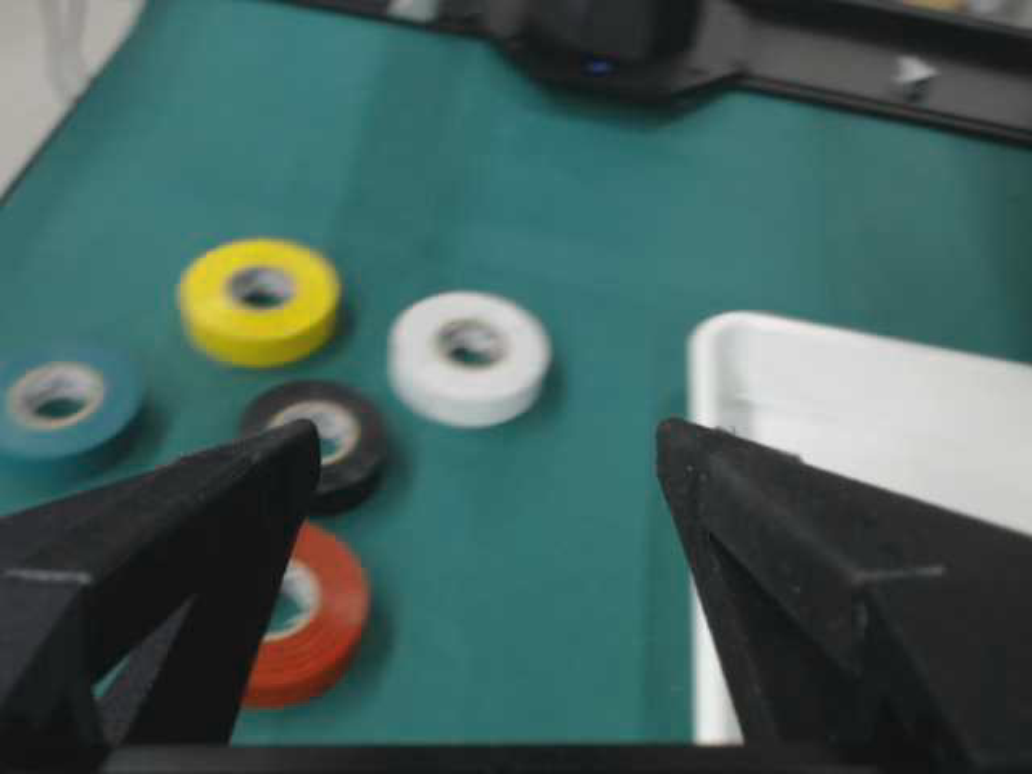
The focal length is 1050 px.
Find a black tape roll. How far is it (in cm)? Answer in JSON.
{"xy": [349, 423], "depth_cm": 46.3}
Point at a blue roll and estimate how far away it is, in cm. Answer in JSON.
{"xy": [73, 399], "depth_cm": 46.9}
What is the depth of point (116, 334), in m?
0.501
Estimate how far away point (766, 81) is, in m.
0.741
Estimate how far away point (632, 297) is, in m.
0.575
